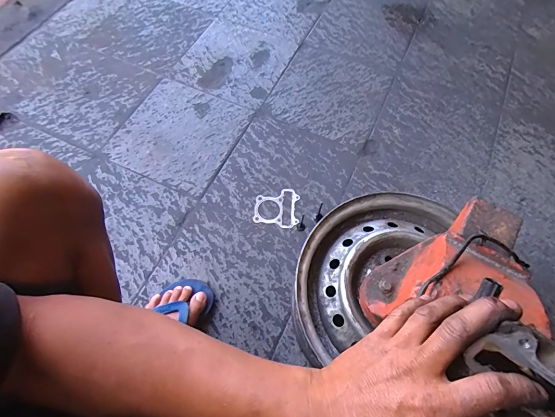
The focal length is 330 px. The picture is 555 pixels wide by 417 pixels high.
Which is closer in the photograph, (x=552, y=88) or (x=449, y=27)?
(x=552, y=88)

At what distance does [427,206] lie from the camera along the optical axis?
60.5 cm

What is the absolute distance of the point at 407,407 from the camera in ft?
0.724

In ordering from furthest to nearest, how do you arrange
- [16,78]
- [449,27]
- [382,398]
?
[449,27]
[16,78]
[382,398]

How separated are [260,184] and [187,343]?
547 millimetres

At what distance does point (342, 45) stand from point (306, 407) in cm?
99.9

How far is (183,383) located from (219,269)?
0.459m

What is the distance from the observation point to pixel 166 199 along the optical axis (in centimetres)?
76.5

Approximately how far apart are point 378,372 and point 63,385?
0.757ft

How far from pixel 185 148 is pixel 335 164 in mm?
376

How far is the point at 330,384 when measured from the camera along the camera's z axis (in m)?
0.253

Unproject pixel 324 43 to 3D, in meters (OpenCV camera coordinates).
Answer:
(0.140, -0.494, 0.990)

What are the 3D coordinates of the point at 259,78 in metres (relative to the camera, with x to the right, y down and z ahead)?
(-0.052, -0.364, 0.926)

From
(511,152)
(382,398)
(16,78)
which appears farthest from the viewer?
(16,78)

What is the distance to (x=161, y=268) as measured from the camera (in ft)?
2.278

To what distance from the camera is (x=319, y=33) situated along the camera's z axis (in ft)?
3.305

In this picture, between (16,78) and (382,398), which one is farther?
(16,78)

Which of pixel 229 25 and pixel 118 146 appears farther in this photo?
pixel 229 25

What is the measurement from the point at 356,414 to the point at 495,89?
100.9 cm

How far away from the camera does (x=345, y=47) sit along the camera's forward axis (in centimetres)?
98.5

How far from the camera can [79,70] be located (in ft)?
3.045

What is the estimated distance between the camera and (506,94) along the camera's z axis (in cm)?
91.1

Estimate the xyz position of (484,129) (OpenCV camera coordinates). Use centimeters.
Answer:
(54.0, -20.7, 86.2)
